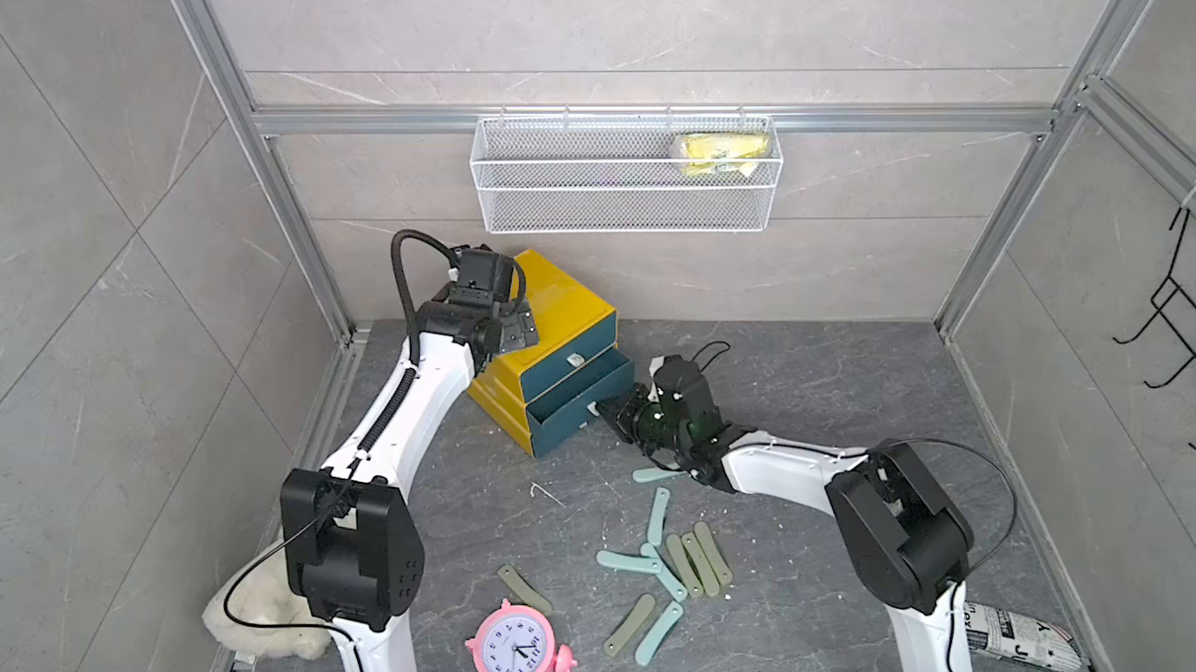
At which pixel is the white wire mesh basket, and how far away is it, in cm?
(671, 174), 91.2 cm
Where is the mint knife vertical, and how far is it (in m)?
(657, 521), 0.960 m
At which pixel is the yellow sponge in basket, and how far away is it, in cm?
(704, 154), 86.5 cm
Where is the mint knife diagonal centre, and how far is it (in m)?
(671, 586), 0.897 m
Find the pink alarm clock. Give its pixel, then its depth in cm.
(516, 648), 82.2 cm
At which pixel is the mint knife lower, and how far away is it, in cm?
(647, 650), 84.4 cm
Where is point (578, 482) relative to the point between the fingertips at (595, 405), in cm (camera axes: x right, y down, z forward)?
-2.9, 12.5, 4.5
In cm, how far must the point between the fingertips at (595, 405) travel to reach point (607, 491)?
14.5
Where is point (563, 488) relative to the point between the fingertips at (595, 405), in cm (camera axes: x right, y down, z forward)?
-5.2, 13.4, 3.8
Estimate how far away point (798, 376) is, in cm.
115.7
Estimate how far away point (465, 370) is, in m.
0.627
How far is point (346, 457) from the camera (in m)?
0.519
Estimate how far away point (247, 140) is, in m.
0.937
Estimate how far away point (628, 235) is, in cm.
110.8
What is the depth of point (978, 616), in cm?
84.4
